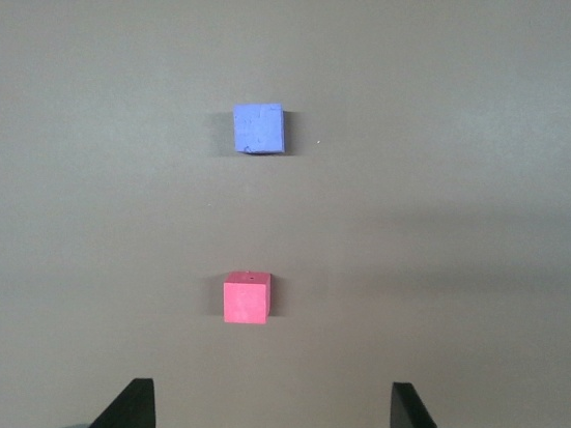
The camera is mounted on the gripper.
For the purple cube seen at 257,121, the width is 6.2cm.
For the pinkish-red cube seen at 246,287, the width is 6.5cm.
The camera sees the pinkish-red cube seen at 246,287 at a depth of 55.9cm.
